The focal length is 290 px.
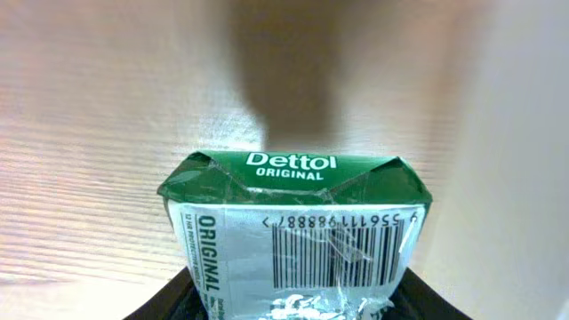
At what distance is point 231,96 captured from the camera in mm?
145

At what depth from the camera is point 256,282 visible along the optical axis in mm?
61

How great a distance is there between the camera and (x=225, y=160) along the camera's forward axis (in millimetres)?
67

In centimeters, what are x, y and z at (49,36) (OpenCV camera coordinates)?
(-11.0, -5.7, 13.2)

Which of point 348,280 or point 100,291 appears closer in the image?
point 348,280

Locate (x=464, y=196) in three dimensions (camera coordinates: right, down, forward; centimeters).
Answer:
(10.6, 2.2, 17.0)

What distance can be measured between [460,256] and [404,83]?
127mm

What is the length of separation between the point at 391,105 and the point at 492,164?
0.233 feet

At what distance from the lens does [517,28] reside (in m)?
0.131

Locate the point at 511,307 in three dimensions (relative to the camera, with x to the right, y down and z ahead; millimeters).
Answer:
(167, 109, 212)

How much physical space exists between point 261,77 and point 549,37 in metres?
0.135

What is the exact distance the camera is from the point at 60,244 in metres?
0.186

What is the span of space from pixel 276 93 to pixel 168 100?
0.179ft

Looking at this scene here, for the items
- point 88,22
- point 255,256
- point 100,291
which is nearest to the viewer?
point 255,256

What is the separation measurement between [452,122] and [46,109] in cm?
21.1

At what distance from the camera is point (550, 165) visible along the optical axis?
0.530ft

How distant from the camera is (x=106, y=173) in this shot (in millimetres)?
164

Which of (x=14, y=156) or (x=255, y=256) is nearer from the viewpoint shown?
(x=255, y=256)

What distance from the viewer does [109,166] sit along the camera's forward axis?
0.530ft

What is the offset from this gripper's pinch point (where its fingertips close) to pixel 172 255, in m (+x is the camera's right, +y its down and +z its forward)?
(-0.075, 0.029, 0.095)

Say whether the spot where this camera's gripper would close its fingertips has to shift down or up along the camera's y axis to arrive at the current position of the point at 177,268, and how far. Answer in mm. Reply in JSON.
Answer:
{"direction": "down", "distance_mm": 40}

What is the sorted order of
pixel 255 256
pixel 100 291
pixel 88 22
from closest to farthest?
pixel 255 256 → pixel 88 22 → pixel 100 291

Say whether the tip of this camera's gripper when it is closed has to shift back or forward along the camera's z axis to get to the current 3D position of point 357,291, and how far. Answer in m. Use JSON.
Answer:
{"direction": "back", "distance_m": 0.034}

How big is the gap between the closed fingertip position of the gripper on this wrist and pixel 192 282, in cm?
3.5

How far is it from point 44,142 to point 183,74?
89 mm

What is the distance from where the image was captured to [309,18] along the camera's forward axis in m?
0.130
